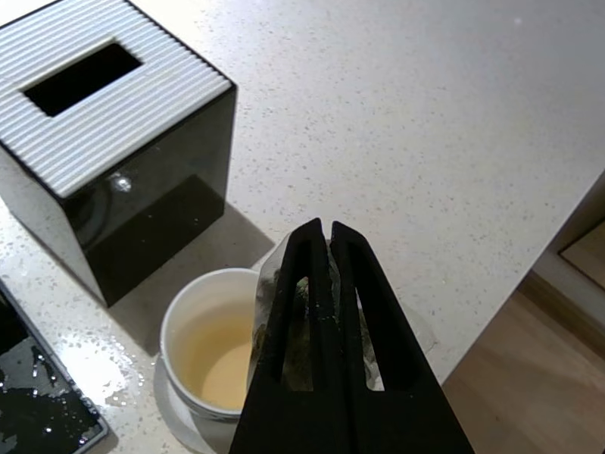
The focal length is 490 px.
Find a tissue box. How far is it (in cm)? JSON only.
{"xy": [90, 107], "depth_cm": 28.6}
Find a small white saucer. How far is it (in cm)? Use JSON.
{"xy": [204, 434], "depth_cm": 35.1}
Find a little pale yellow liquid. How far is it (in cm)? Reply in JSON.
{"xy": [218, 336], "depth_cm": 35.0}
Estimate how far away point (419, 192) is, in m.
0.487
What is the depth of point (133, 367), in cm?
37.1
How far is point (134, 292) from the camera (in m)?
0.397
